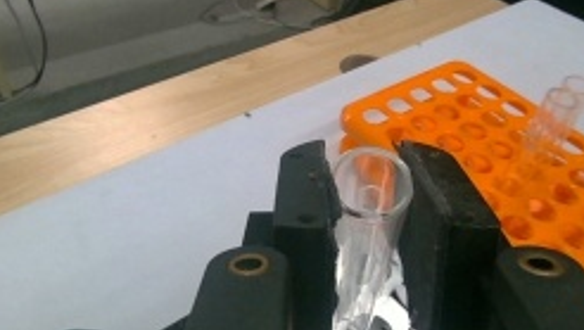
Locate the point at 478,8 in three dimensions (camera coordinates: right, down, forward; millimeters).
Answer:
(222, -186, 607)

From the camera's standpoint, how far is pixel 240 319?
6.2cm

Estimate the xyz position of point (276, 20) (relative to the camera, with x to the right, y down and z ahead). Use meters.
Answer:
(-0.054, -0.530, 1.907)

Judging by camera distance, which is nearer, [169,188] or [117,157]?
[169,188]

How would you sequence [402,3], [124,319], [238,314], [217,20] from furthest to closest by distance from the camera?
[217,20], [402,3], [124,319], [238,314]

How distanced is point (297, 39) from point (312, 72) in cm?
6.3

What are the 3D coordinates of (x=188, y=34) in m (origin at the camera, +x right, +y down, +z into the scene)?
(-0.353, -0.449, 1.804)

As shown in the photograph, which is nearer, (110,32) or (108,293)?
(108,293)

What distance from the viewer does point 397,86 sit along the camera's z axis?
0.358 metres

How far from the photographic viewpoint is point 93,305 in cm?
27.9

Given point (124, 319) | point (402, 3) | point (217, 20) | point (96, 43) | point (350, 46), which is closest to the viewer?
point (124, 319)

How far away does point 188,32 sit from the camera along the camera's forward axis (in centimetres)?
182.1

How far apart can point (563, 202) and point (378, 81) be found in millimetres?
200

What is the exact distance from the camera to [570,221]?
27.3cm

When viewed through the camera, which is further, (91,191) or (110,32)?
(110,32)

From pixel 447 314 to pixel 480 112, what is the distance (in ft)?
0.939

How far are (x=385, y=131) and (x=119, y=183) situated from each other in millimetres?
177

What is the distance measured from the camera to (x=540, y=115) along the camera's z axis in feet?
0.824

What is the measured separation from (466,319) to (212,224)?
0.838 feet

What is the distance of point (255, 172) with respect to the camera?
36.0 centimetres

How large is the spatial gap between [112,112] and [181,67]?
1.264 meters

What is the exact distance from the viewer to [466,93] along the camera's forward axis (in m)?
0.357

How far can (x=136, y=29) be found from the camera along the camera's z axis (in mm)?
1812
